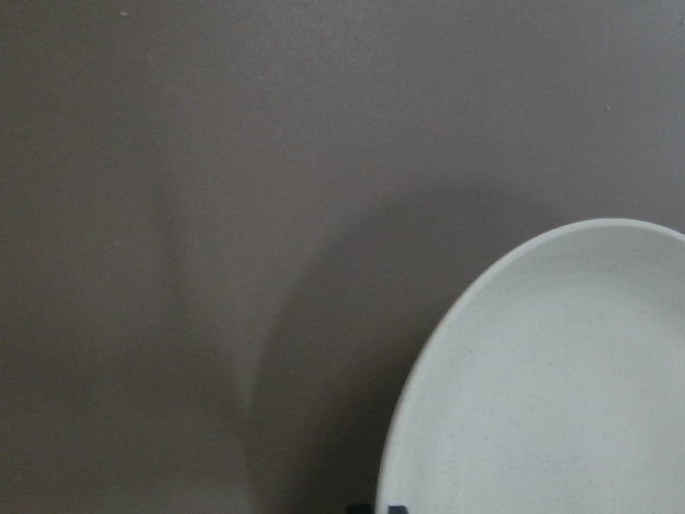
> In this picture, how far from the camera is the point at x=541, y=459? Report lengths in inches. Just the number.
7.7
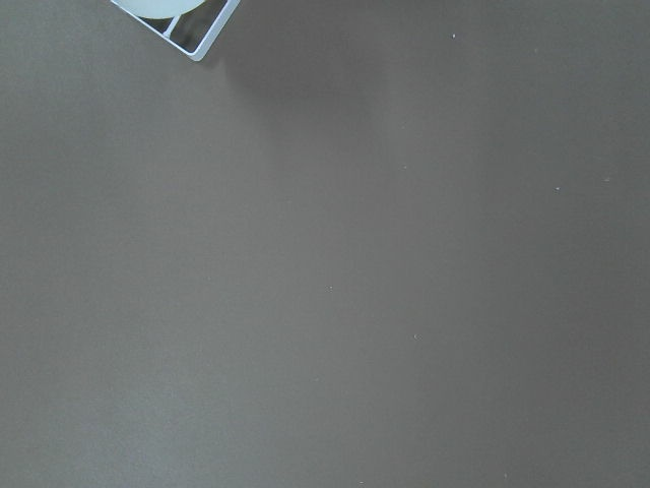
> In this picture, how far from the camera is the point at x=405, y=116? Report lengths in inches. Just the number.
13.6
